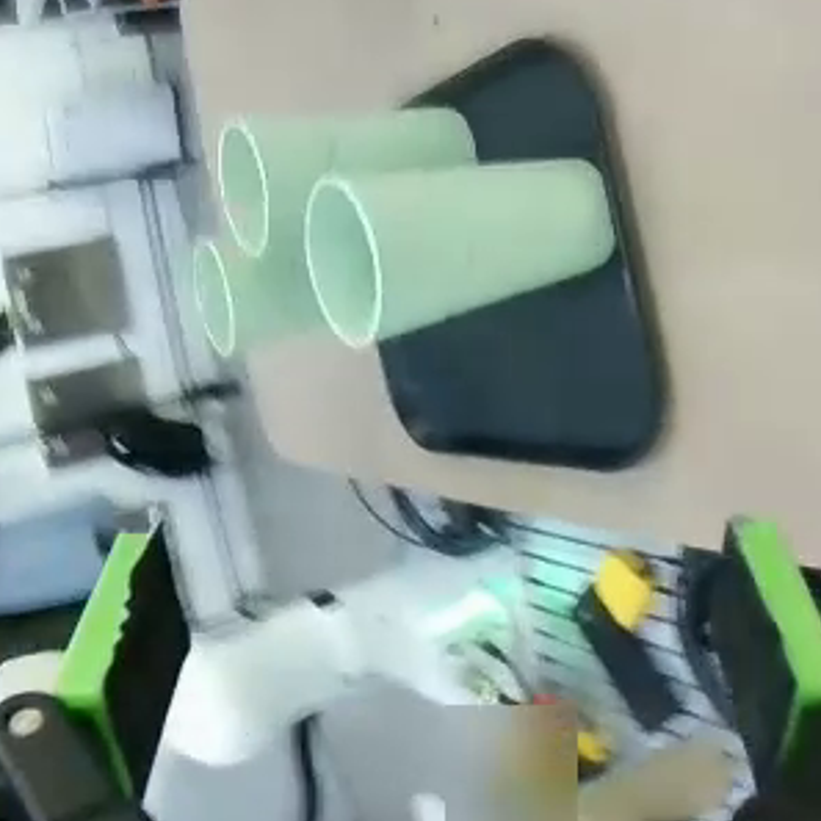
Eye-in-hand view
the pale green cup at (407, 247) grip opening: 7.3 centimetres.
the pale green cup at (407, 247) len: 16.9 centimetres.
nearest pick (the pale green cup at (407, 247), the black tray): The pale green cup.
